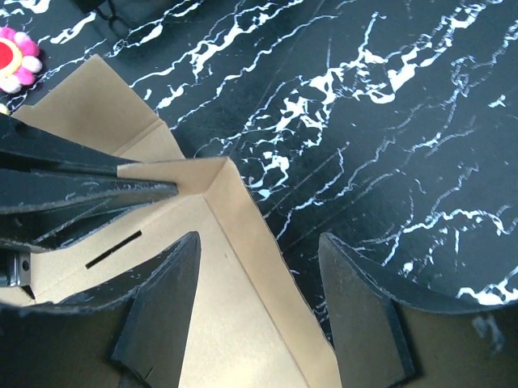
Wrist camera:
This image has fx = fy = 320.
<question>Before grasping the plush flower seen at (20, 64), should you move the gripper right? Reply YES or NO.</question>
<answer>NO</answer>
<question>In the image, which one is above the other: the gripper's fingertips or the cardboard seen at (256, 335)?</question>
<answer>The gripper's fingertips appear above the cardboard seen at (256, 335) in the image.</answer>
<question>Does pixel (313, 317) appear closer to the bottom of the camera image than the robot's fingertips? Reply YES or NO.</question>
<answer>YES.</answer>
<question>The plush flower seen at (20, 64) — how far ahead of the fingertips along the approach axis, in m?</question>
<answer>Roughly 0.209 metres ahead of the tips.</answer>
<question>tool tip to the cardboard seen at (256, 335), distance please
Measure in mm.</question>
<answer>Looks like 128 millimetres.</answer>
